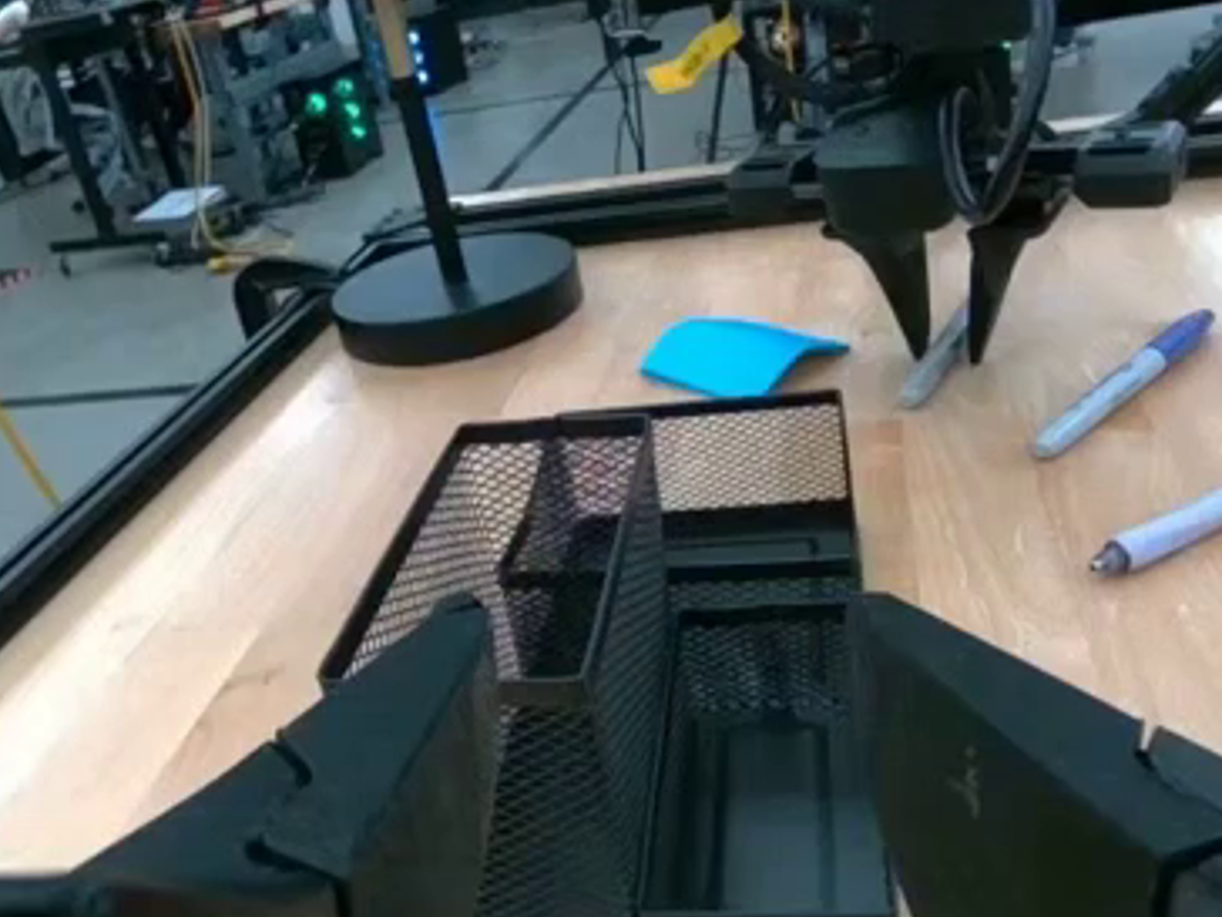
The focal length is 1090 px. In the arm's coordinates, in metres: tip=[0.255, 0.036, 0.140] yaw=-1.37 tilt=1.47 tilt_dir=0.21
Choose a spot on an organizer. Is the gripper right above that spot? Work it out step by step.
Organizer: at (548, 535)
Where the gripper would land: below the image
Gap right in the image ≈ -0.031 m
Gap up in the image ≈ 0.184 m
Image right, in the arm's axes = (cos(yaw), sin(yaw)) = (cos(-1.37), sin(-1.37)) = (0.199, -0.980)
Image up, in the arm's axes = (-sin(yaw), cos(yaw)) = (0.980, 0.199)
Move = gap right × image right + gap up × image up = -0.031 × (0.199, -0.980) + 0.184 × (0.980, 0.199) = (0.174, 0.067) m
New position = tip + move = (0.255, 0.036) + (0.174, 0.067) = (0.429, 0.103) m
Distance to move = √(0.174² + 0.067²) = 0.186 m
Lined up (within 0.02 m)? 0.186 ≥ 0.02, so no
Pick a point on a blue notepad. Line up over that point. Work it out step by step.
Blue notepad: at (723, 357)
Where the gripper would land: below the image
Gap right in the image ≈ 0.046 m
Gap up in the image ≈ 0.416 m
Image right, in the arm's axes = (cos(yaw), sin(yaw)) = (cos(-1.37), sin(-1.37)) = (0.199, -0.980)
Image up, in the arm's axes = (-sin(yaw), cos(yaw)) = (0.980, 0.199)
Move = gap right × image right + gap up × image up = 0.046 × (0.199, -0.980) + 0.416 × (0.980, 0.199) = (0.417, 0.038) m
New position = tip + move = (0.255, 0.036) + (0.417, 0.038) = (0.672, 0.074) m
Distance to move = √(0.417² + 0.038²) = 0.419 m
Lined up before the move (within 0.02 m)? 0.419 ≥ 0.02, so no
